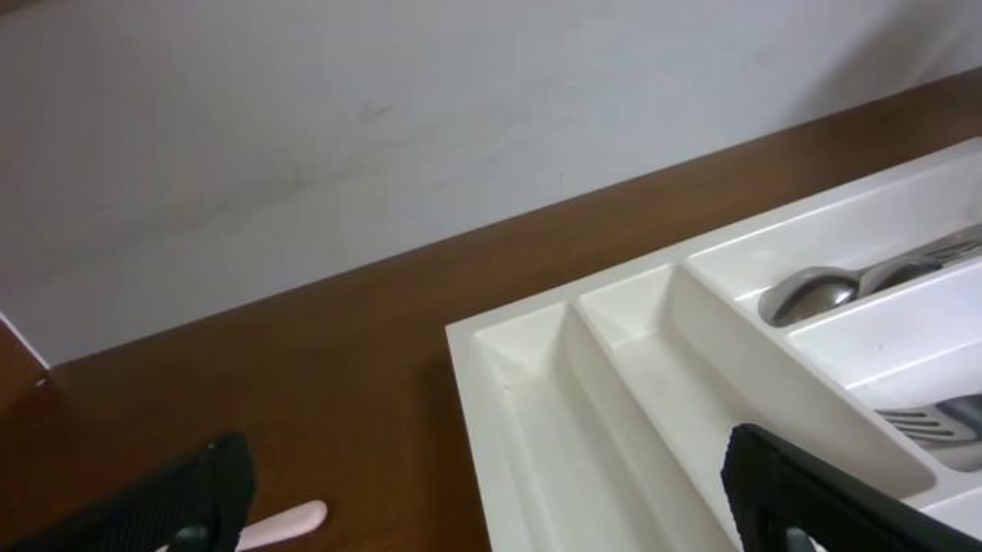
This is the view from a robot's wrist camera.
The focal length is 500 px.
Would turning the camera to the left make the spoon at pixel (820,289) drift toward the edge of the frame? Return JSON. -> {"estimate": "yes"}
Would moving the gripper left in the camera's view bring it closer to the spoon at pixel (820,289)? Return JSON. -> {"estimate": "no"}
